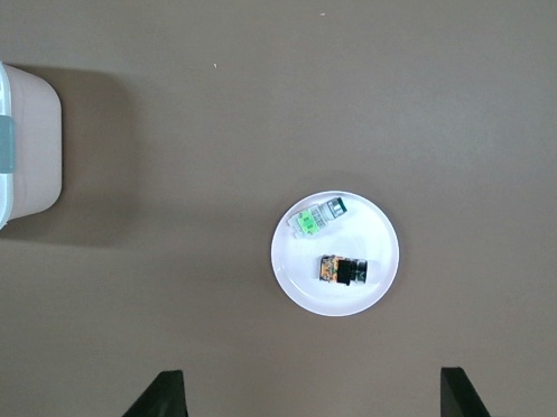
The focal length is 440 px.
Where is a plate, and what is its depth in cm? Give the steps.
Location: (371, 280)
Opposite edges: (270, 253), (400, 253)
Span in the image = 400 - 270 = 130 px
Physical span ≈ 18.9 cm
Depth = focal length × physical span / span in the image = 440 × 18.9 / 130 = 64.0 cm
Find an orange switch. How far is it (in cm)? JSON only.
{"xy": [341, 270], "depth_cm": 61.7}
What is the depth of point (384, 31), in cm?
60.0
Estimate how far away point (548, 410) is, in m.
0.665
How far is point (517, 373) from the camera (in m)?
0.659
